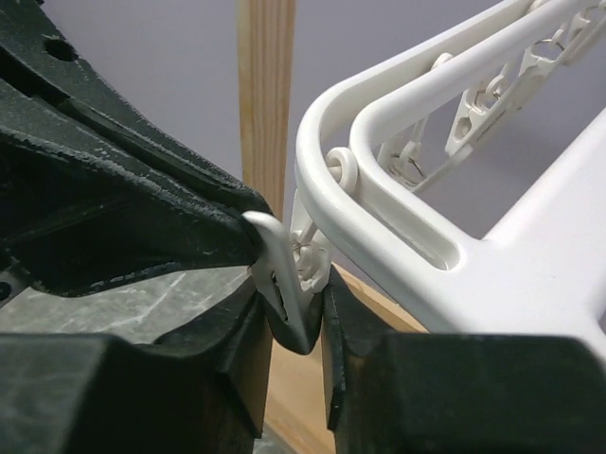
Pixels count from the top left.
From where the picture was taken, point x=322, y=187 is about eight centimetres away.
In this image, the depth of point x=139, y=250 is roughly eleven centimetres.
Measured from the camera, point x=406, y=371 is three centimetres away.
